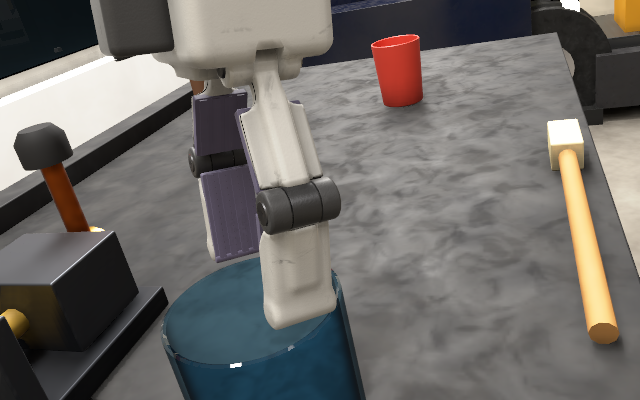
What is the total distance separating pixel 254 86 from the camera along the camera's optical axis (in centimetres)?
19.3

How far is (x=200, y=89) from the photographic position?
747 millimetres

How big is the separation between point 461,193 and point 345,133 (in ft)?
0.846

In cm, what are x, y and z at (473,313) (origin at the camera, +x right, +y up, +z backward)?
(10.0, -7.4, -36.9)

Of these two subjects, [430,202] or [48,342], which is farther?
[430,202]

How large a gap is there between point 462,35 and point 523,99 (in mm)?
2425

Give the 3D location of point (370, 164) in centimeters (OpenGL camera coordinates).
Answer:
(5.7, 4.0, -63.6)

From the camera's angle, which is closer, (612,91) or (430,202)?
(430,202)

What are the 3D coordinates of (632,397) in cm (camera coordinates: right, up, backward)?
(15.8, -10.0, -28.6)

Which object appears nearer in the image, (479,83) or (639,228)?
(479,83)

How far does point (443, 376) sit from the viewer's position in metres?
0.325

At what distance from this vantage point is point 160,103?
3.322ft

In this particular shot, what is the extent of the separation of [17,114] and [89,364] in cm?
206.0

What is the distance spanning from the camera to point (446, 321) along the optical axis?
367 millimetres

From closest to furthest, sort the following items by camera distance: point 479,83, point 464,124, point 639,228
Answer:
point 464,124, point 479,83, point 639,228

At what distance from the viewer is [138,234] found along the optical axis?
23.21 inches

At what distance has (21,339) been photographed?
0.398m

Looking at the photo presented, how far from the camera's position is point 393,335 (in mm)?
365

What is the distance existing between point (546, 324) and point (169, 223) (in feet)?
1.294

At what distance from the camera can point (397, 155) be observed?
2.112 feet

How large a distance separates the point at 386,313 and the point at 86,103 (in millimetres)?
2391

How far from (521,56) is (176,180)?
591 millimetres

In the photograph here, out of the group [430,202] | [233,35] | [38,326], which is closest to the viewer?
[233,35]
